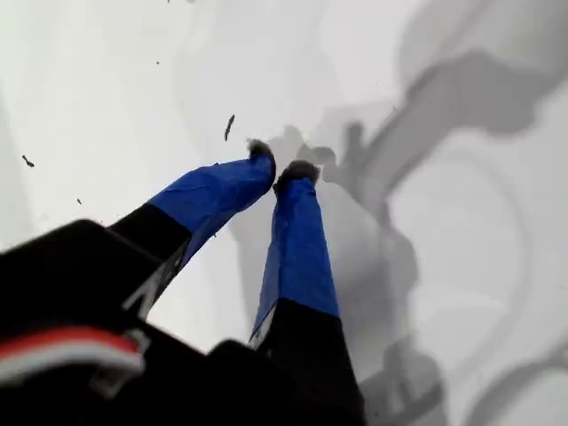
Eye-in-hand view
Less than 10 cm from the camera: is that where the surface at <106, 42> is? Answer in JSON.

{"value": false}

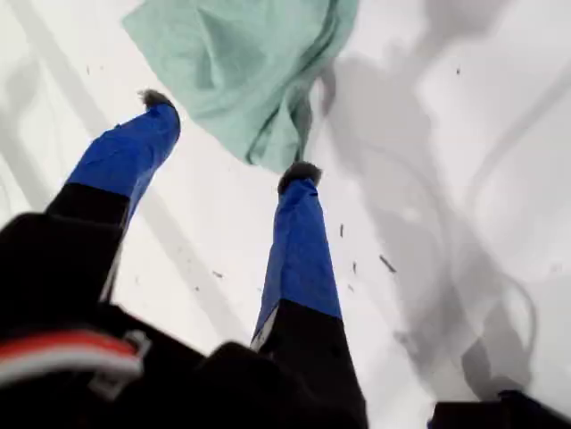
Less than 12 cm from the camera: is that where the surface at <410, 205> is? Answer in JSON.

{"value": false}

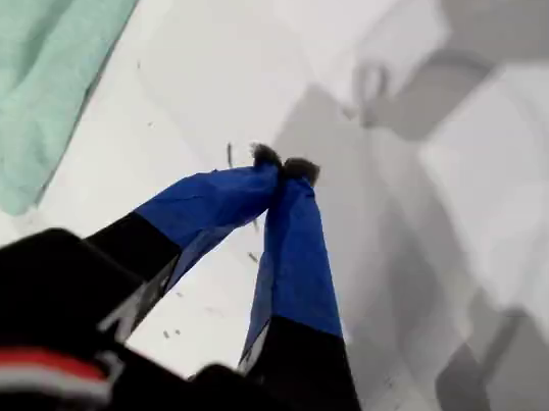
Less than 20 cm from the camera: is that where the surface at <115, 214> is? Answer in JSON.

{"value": false}

